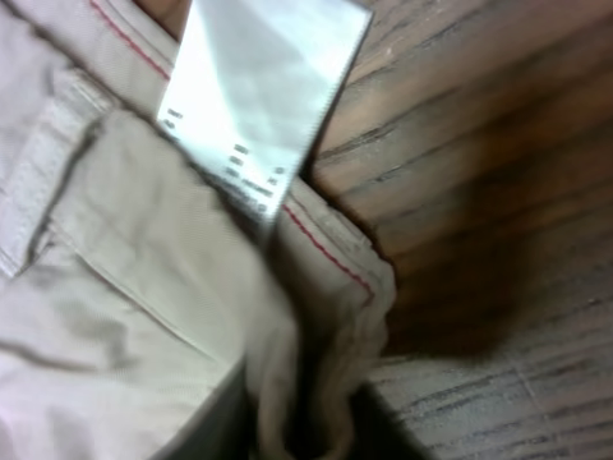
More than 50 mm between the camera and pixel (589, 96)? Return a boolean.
True

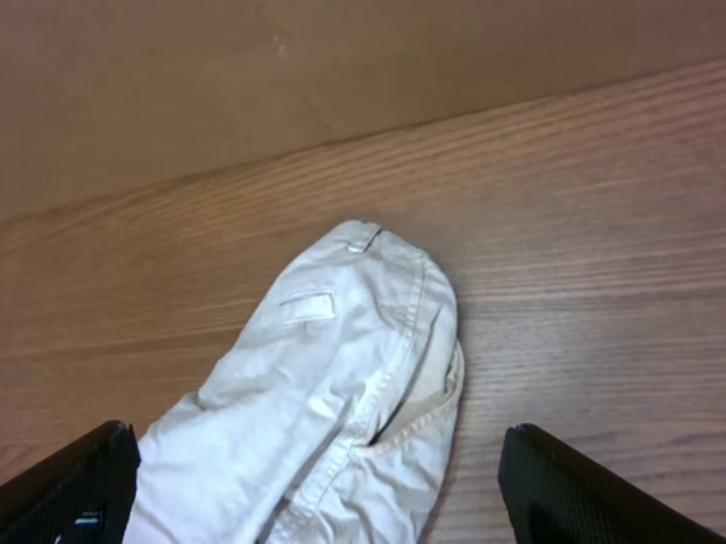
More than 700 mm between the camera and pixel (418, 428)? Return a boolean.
False

